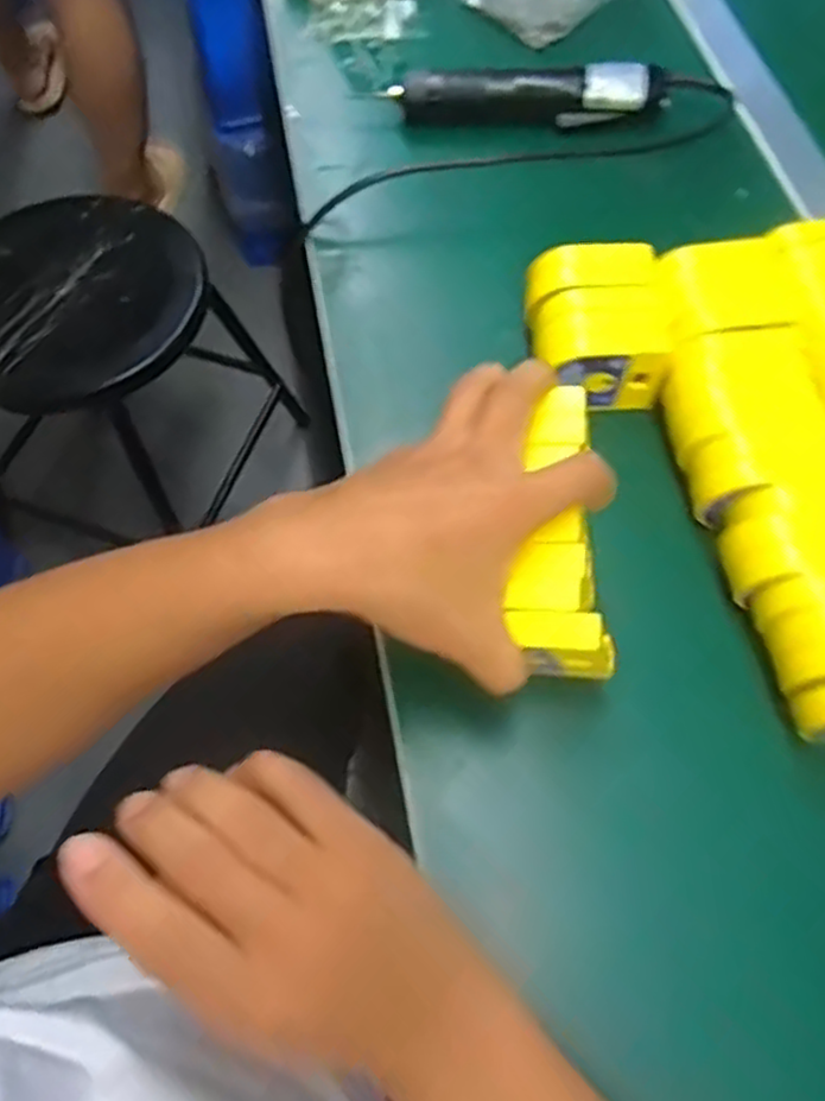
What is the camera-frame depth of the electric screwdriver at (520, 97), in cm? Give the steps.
Edge pixels: (374, 95), (665, 80)
Physical span across the line of sight ≈ 22.4 cm
Apparent span = √((665 - 374)² + (95 - 80)²) = 291 px
Focal length ≈ 830 px
Depth = focal length · physical span / apparent span = 830 · 22.4 / 291 = 63.9 cm
